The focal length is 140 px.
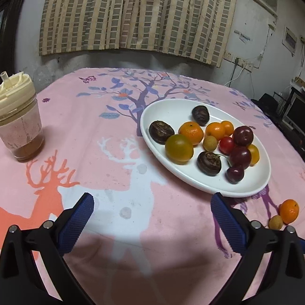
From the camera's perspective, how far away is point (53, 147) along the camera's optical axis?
191mm

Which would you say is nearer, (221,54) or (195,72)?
(221,54)

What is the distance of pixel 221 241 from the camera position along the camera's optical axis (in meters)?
0.132

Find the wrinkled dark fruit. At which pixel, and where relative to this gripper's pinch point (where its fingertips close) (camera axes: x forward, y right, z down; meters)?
(200, 115), offset (0.161, 0.104, -0.117)

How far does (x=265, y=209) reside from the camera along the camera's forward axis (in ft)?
0.556

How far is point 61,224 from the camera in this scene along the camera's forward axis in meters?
0.064

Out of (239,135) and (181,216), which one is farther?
(239,135)

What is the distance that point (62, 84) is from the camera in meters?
0.373

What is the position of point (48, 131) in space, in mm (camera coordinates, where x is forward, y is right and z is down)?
(216, -194, -40)

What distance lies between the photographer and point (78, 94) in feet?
1.096

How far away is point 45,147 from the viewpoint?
0.190 meters

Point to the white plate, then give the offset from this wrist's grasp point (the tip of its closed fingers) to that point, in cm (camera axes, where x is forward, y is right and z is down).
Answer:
(201, 183), offset (2.0, 5.4, -0.3)

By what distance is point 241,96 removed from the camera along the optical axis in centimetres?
63.3

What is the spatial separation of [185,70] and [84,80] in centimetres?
86.7

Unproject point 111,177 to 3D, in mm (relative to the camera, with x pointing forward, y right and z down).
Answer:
(176, -52, 32)

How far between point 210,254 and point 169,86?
1.598 feet

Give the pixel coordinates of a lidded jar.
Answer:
[16,119]

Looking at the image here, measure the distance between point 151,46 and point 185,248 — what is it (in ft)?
3.419

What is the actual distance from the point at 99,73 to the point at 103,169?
472 millimetres

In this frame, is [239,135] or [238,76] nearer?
[239,135]
